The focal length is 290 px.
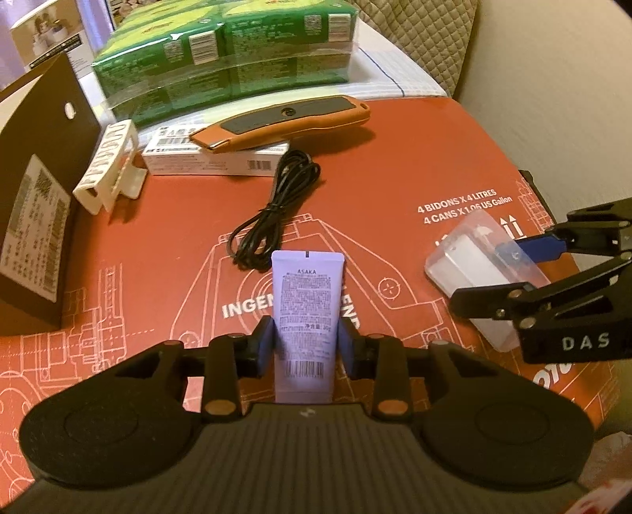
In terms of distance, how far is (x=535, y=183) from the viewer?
2.038 feet

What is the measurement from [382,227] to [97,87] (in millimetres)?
476

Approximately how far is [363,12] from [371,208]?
573 millimetres

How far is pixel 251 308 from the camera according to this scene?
180mm

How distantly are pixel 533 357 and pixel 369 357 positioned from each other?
0.070 metres

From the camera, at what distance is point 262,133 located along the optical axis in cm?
19.9

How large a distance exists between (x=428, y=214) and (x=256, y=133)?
144 millimetres

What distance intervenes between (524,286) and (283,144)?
18.7cm

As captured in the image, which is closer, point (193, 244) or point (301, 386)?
point (301, 386)

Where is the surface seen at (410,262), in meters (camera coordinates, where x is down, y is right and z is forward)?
(0.008, 0.072, 0.196)

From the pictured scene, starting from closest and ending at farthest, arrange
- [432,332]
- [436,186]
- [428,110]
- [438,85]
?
[432,332] → [436,186] → [428,110] → [438,85]

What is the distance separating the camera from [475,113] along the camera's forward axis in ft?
2.463

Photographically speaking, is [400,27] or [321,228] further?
[400,27]

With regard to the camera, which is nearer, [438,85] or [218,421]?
[218,421]

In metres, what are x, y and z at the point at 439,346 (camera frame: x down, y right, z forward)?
(0.032, 0.044, 0.089)

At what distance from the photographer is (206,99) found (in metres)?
0.266

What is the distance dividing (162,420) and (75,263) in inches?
8.53

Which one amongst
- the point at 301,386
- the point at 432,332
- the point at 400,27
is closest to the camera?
the point at 301,386

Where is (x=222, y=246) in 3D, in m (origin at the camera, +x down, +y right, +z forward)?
(-0.004, -0.060, 0.202)

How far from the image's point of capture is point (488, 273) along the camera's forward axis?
15.6cm

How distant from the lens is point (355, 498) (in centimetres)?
3.6

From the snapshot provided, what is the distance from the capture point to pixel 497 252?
0.162 metres

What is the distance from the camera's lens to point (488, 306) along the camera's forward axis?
0.433ft
